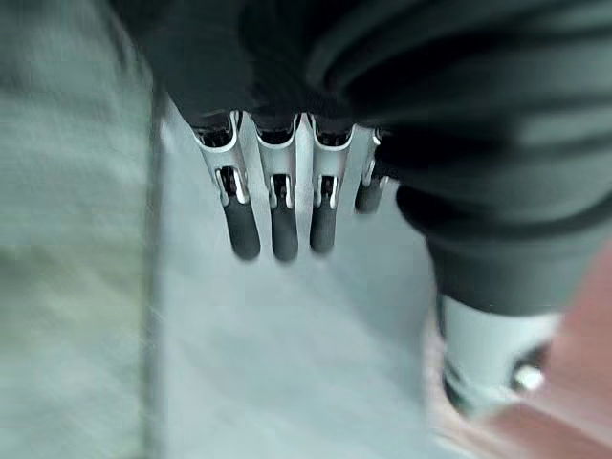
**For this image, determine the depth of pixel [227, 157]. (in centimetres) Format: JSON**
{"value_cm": 13.0}

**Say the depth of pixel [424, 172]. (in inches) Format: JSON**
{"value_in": 2.7}

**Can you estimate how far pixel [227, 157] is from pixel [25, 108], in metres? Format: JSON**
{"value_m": 0.522}

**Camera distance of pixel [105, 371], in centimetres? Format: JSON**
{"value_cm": 67.5}

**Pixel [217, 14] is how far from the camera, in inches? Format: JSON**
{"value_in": 2.4}

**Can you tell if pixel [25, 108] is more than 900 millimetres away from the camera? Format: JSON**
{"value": false}

